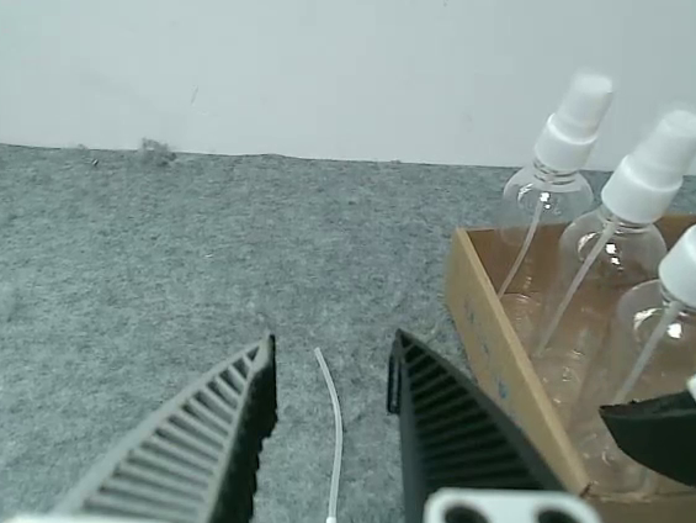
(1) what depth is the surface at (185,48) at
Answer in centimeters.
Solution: Its depth is about 45.4 centimeters.
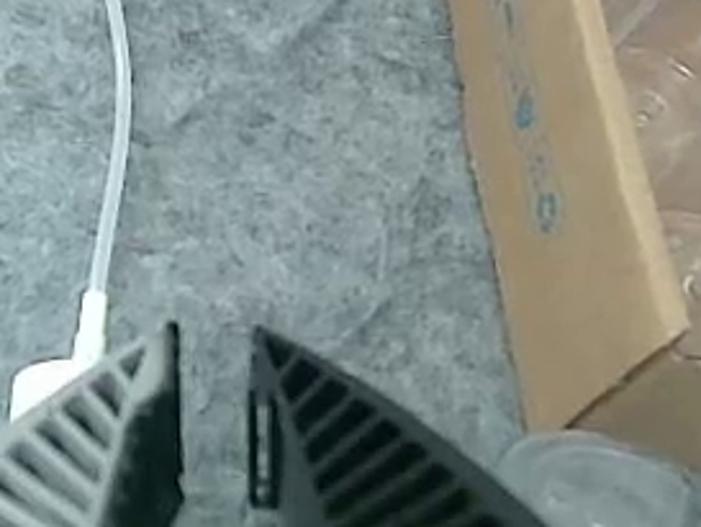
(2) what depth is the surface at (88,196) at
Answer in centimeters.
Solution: Its depth is about 22.2 centimeters.
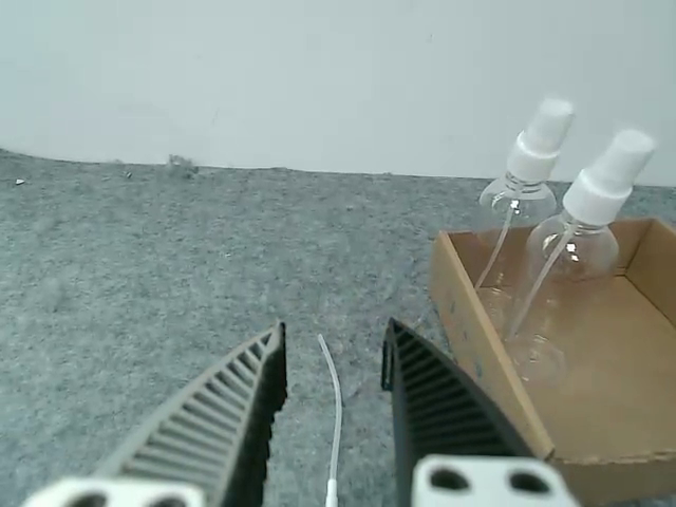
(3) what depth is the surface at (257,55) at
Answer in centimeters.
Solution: Its depth is about 43.8 centimeters.
